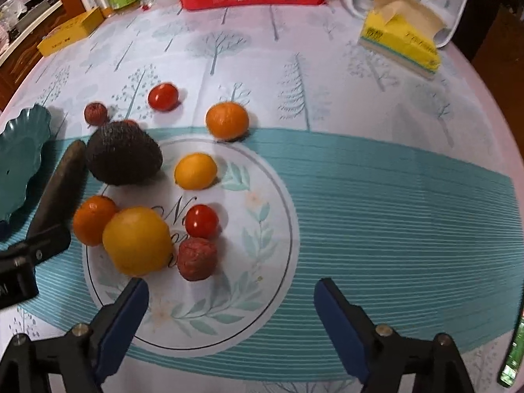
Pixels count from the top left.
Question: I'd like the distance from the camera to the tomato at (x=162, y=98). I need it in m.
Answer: Somewhere near 0.224 m.

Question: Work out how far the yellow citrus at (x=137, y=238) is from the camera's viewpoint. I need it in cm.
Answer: Somewhere near 15.3 cm.

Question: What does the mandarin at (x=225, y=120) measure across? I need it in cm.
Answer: Something like 4.0 cm.

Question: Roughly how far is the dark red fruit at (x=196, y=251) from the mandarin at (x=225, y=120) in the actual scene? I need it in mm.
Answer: About 113 mm, straight-line.

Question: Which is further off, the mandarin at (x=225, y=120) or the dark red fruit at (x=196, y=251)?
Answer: It's the mandarin.

